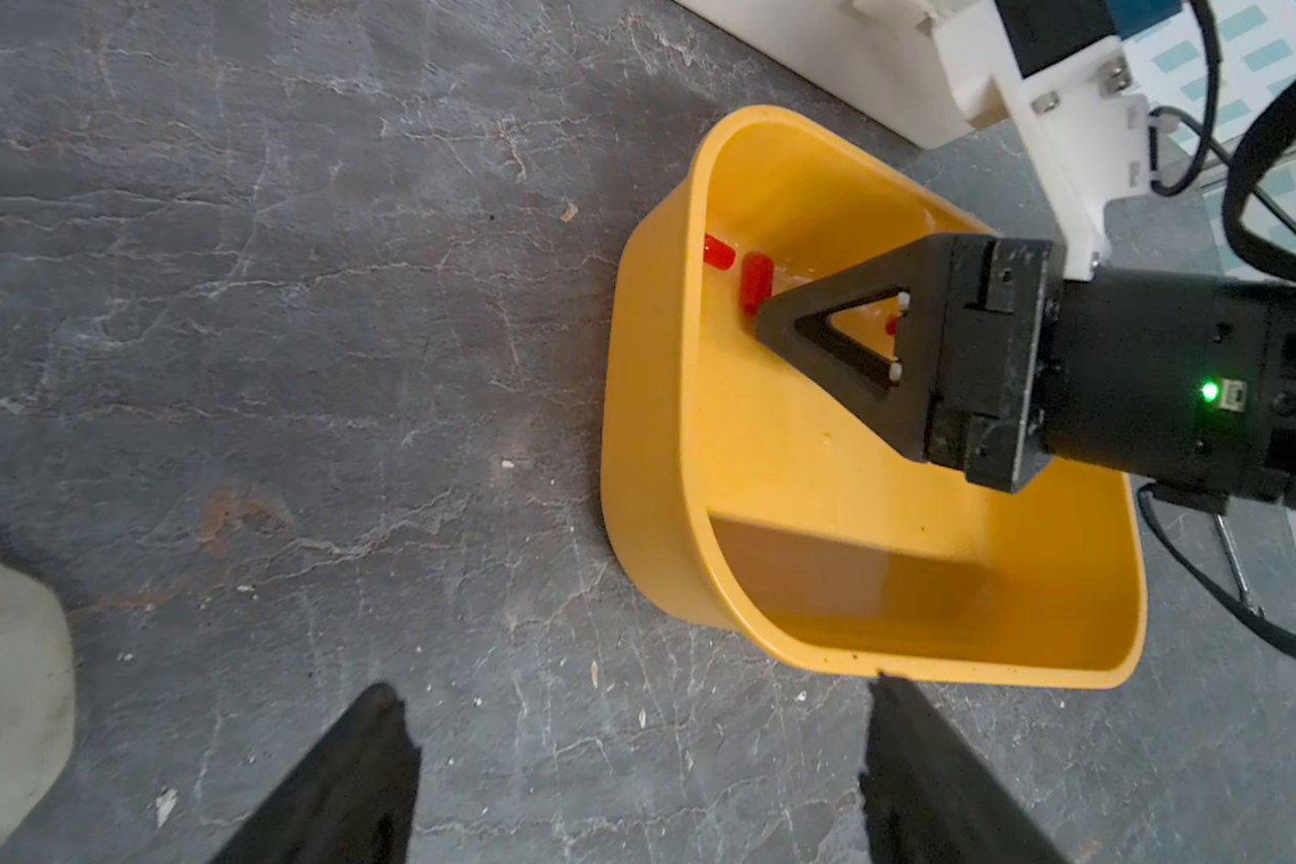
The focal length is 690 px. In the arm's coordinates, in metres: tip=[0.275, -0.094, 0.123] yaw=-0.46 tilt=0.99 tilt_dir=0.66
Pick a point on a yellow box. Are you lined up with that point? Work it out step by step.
Yellow box: at (785, 534)
Where the gripper would land if it went straight down: (392, 682)
Offset right in the picture ≈ 0.143 m
Offset up in the picture ≈ 0.044 m
Picture right, in the arm's axes = (cos(yaw), sin(yaw)) = (cos(-0.46), sin(-0.46)) = (0.896, -0.444)
Picture up, in the arm's axes = (-sin(yaw), cos(yaw)) = (0.444, 0.896)
Move = offset right · picture right + offset up · picture up = 0.143 · (0.896, -0.444) + 0.044 · (0.444, 0.896) = (0.148, -0.024) m
New position = tip + move = (0.275, -0.094) + (0.148, -0.024) = (0.423, -0.118) m
Length of the move = √(0.148² + (-0.024)²) = 0.150 m
Lined up (within 0.02 m)? 0.150 ≥ 0.02, so no
